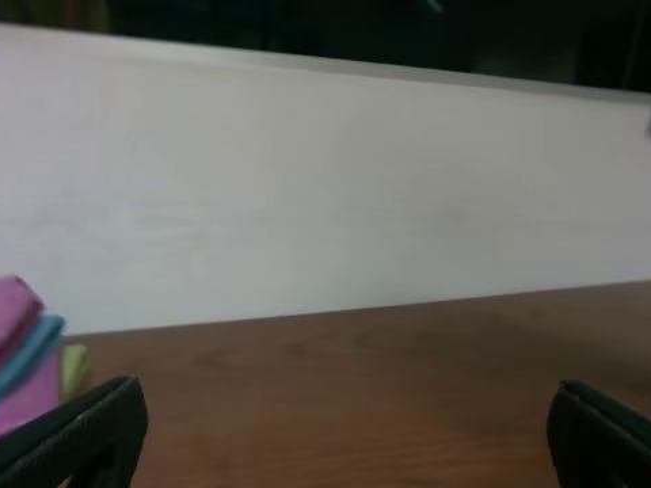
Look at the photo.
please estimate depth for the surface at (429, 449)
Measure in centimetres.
41.1 centimetres.
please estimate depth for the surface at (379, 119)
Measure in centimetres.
67.3 centimetres.
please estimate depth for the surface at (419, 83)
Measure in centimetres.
67.6 centimetres.
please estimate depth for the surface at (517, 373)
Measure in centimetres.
54.5 centimetres.
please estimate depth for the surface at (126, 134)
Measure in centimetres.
58.8 centimetres.
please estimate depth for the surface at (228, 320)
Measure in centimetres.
65.4 centimetres.
